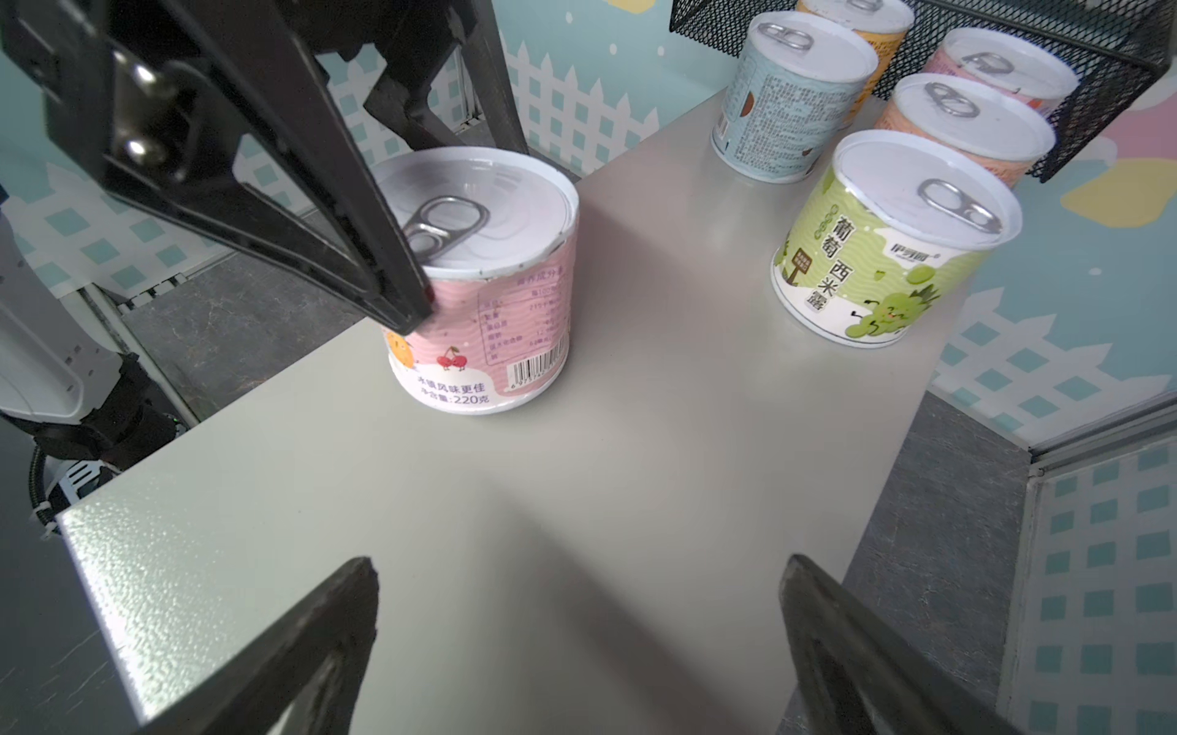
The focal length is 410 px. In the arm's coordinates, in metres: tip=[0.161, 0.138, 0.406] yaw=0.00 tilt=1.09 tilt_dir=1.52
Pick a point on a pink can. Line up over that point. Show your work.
Pink can: pixel (484, 207)
Where the gripper would land: (560, 610)
Gap right in the image ≈ -0.031 m
Gap up in the image ≈ 0.098 m
Image right, in the arm's axes = (cos(yaw), sin(yaw)) = (cos(0.00), sin(0.00)) = (1.000, 0.000)
Image up, in the arm's axes = (-sin(yaw), cos(yaw)) = (0.000, 1.000)
Move = gap right × image right + gap up × image up = -0.031 × (1.000, 0.000) + 0.098 × (0.000, 1.000) = (-0.031, 0.098) m
Target = tip + move = (0.161, 0.138) + (-0.031, 0.098) = (0.130, 0.236) m
Distance to move = √((-0.031)² + 0.098²) = 0.103 m
Lined up before the move (within 0.02 m)? 0.103 ≥ 0.02, so no
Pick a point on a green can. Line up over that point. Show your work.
Green can: pixel (905, 218)
Where the gripper would land: (560, 610)
Gap right in the image ≈ 0.131 m
Gap up in the image ≈ 0.121 m
Image right, in the arm's axes = (cos(yaw), sin(yaw)) = (cos(0.00), sin(0.00)) = (1.000, 0.000)
Image up, in the arm's axes = (-sin(yaw), cos(yaw)) = (0.000, 1.000)
Move = gap right × image right + gap up × image up = 0.131 × (1.000, 0.000) + 0.121 × (0.000, 1.000) = (0.131, 0.121) m
Target = tip + move = (0.161, 0.138) + (0.131, 0.121) = (0.292, 0.259) m
Distance to move = √(0.131² + 0.121²) = 0.178 m
Lined up before the move (within 0.02 m)? 0.178 ≥ 0.02, so no
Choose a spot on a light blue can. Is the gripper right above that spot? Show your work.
Light blue can: pixel (807, 62)
Where the gripper would land: (560, 610)
Gap right in the image ≈ 0.128 m
Gap up in the image ≈ 0.241 m
Image right, in the arm's axes = (cos(yaw), sin(yaw)) = (cos(0.00), sin(0.00)) = (1.000, 0.000)
Image up, in the arm's axes = (-sin(yaw), cos(yaw)) = (0.000, 1.000)
Move = gap right × image right + gap up × image up = 0.128 × (1.000, 0.000) + 0.241 × (0.000, 1.000) = (0.128, 0.241) m
Target = tip + move = (0.161, 0.138) + (0.128, 0.241) = (0.289, 0.379) m
Distance to move = √(0.128² + 0.241²) = 0.273 m
Lined up (within 0.02 m)? 0.273 ≥ 0.02, so no
